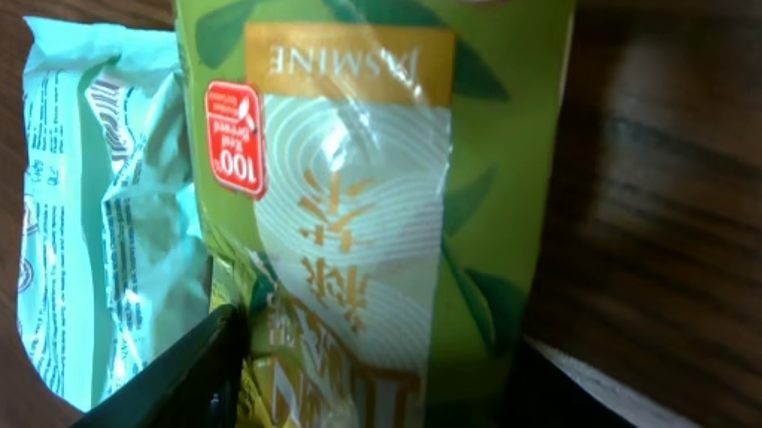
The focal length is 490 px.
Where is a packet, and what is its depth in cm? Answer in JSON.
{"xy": [375, 3], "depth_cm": 6.1}
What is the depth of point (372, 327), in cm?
7.0
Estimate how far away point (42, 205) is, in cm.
14.5
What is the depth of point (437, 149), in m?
0.063
